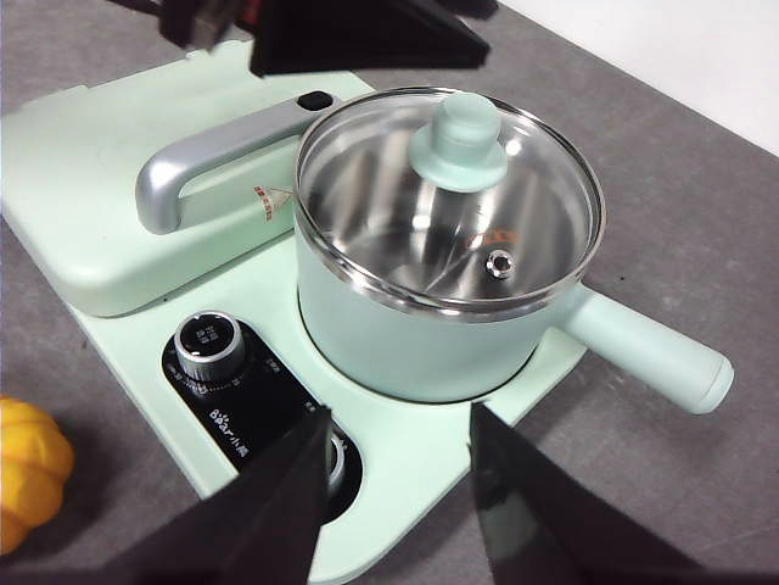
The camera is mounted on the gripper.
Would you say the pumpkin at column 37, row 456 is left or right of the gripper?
left
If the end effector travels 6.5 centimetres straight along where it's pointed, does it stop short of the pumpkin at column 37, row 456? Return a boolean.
true
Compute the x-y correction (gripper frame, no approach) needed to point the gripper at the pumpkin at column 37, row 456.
left by 17.7 centimetres, down by 10.0 centimetres
